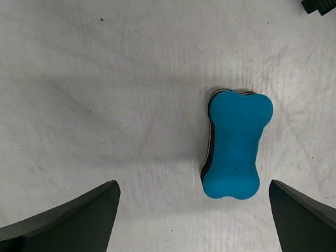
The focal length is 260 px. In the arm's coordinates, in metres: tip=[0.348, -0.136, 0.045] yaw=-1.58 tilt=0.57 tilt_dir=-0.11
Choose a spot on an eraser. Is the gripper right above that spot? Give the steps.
Eraser: pixel (235, 145)
Spot straight below the gripper: (191, 164)
Gap right in the picture ≈ 0.028 m
Gap up in the picture ≈ 0.020 m
Picture right, in the arm's axes = (cos(yaw), sin(yaw)) = (cos(-1.58), sin(-1.58)) = (-0.009, -1.000)
Picture up, in the arm's axes = (-sin(yaw), cos(yaw)) = (1.000, -0.009)
Move = gap right * picture right + gap up * picture up = 0.028 * (-0.009, -1.000) + 0.020 * (1.000, -0.009) = (0.020, -0.028) m
Target = tip + move = (0.348, -0.136) + (0.020, -0.028) = (0.368, -0.164) m
Length of the move = sqrt(0.020^2 + (-0.028)^2) = 0.034 m
Lined up (within 0.02 m)? 0.034 >= 0.02, so no
